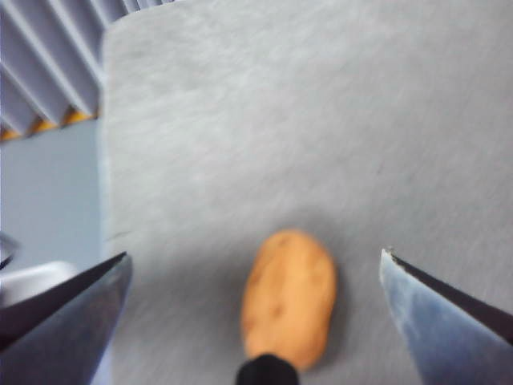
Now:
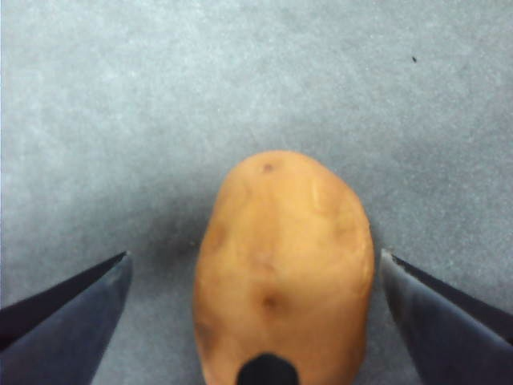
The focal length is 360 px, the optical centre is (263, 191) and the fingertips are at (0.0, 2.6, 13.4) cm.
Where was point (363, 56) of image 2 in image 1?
[347, 169]
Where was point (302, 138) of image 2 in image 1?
[306, 221]
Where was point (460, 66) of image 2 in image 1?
[408, 177]
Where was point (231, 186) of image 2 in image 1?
[262, 253]
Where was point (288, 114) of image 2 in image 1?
[299, 204]
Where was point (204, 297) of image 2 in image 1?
[246, 308]
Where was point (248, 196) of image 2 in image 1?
[270, 259]
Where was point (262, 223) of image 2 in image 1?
[277, 272]
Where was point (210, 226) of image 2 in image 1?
[250, 273]
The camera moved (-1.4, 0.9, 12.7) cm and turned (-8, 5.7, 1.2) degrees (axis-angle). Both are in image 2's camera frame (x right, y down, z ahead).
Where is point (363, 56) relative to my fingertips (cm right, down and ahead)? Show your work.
In image 1: (347, 169)
Lens distortion: small
With the camera's turn undone = (347, 169) rotated by (8, -5.7, -1.2) degrees = (310, 117)
Disparity in y = 117 - 56 = 61 px
Pixels from centre = 117 - 191 = -74 px
Depth = (focal length * move down - pixels from centre * move ahead) / disparity = (360 * 0.9 - (-74) * 12.7) / 61 = (324 - (-939.8)) / 61 = 1263.8 / 61 = 20.7 cm
Right of the camera = (x - centre x) * depth / focal length = (363 - 263) * 20.7 / 360 = 5.8 cm
Down from the camera = (y - centre y) * depth / focal length = (56 - 191) * 20.7 / 360 = -7.8 cm
Offset = (right, down, depth) - fingertips = (5.8, -7.8, 20.7) - (0.0, 2.6, 13.4) = (5.8, -10.4, 7.3) cm
If I closed now, would that point be between the fingertips? no
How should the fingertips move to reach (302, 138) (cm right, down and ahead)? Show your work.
In image 1: (306, 221)
Lens distortion: small
With the camera's turn undone = (306, 221) rotated by (8, -5.7, -1.2) degrees = (270, 170)
Disparity in x = 270 - 302 = -32 px
Pixels from centre = 270 - 263 = 7 px
Depth = (focal length * move right - pixels from centre * move ahead) / disparity = (360 * (-1.4) - 7 * 12.7) / (-32) = (-504 - 88.9) / (-32) = -592.9 / (-32) = 18.5 cm
Right of the camera = (x - centre x) * depth / focal length = (302 - 263) * 18.5 / 360 = 2.0 cm
Down from the camera = (y - centre y) * depth / focal length = (138 - 191) * 18.5 / 360 = -2.7 cm
Offset = (right, down, depth) - fingertips = (2.0, -2.7, 18.5) - (0.0, 2.6, 13.4) = (2.0, -5.3, 5.1) cm
If I closed now, would that point be between the fingertips? no
